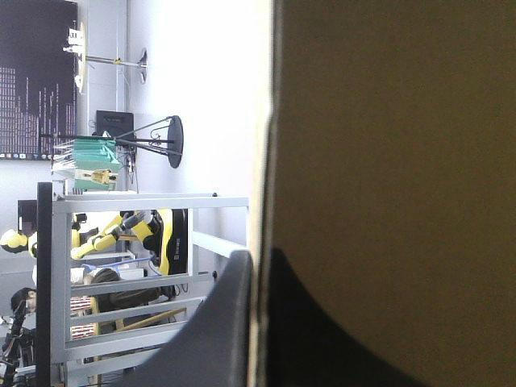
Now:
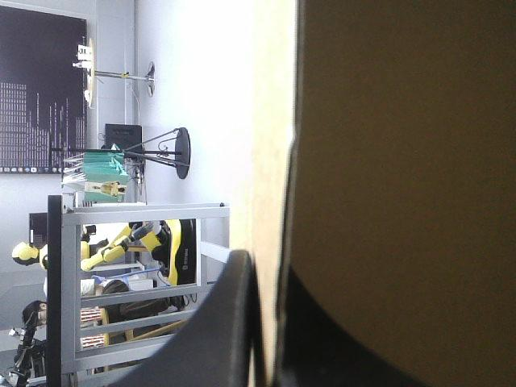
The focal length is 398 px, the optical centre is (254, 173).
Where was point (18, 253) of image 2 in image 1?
[7, 240]
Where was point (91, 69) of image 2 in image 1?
[82, 54]
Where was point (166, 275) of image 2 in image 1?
[157, 264]
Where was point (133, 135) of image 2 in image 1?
[125, 122]
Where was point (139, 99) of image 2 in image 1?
[131, 86]
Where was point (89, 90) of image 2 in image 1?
[79, 76]
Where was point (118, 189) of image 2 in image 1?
[110, 177]
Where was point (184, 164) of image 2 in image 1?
[176, 153]
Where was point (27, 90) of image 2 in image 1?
[15, 75]
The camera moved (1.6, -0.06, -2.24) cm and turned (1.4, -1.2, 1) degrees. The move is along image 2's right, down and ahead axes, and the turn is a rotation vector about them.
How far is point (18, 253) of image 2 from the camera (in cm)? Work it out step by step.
In image 1: (7, 240)
Lens distortion: small
Corrected for the turn = (7, 240) rotated by (-1.4, 1.2, -1) degrees = (19, 253)
Disparity in x = 19 - 18 = 1 px, too small to triangulate
Depth by eye ≈ 362.7 cm
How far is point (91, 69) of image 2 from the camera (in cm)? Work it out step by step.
In image 1: (82, 54)
Lens distortion: small
Corrected for the turn = (82, 54) rotated by (-1.4, 1.2, -1) degrees = (91, 68)
Disparity in y = 68 - 69 = -1 px, too small to triangulate
Depth by eye ≈ 431.3 cm
